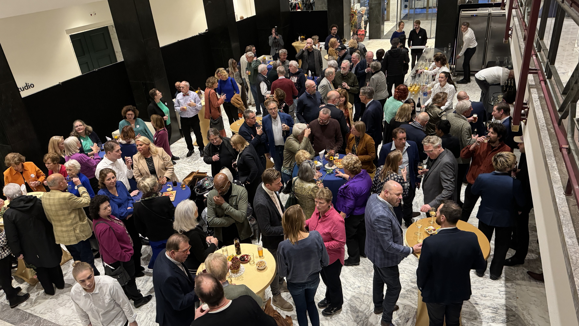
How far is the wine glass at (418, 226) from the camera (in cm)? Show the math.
Edge pixels: (419, 219), (419, 236)
Actual span ≈ 19.2 cm
Apparent span = 236 - 219 = 17 px
Focal length ≈ 380 px
Depth = focal length × actual span / apparent span = 380 × 19.2 / 17 = 429.2 cm
